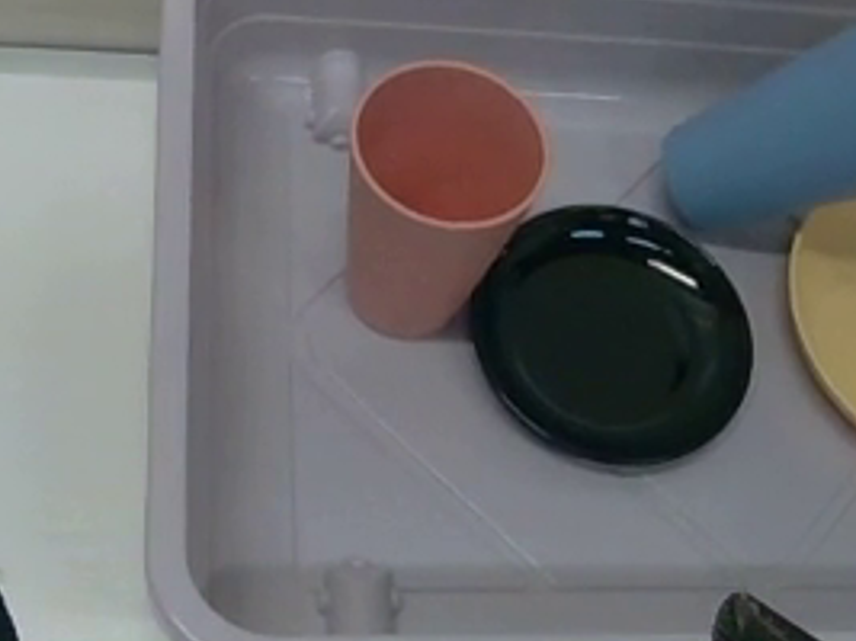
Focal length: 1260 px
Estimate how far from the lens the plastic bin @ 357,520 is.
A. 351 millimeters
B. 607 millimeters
B
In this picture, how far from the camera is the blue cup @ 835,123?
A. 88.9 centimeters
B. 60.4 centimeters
B
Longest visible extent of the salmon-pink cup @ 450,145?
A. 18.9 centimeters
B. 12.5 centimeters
B
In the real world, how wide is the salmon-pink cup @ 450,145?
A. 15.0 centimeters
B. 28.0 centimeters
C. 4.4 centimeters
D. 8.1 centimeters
D
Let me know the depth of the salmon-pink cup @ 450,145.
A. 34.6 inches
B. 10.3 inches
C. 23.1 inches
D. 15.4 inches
C
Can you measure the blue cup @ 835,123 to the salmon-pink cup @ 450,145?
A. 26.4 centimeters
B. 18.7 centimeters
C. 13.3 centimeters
B
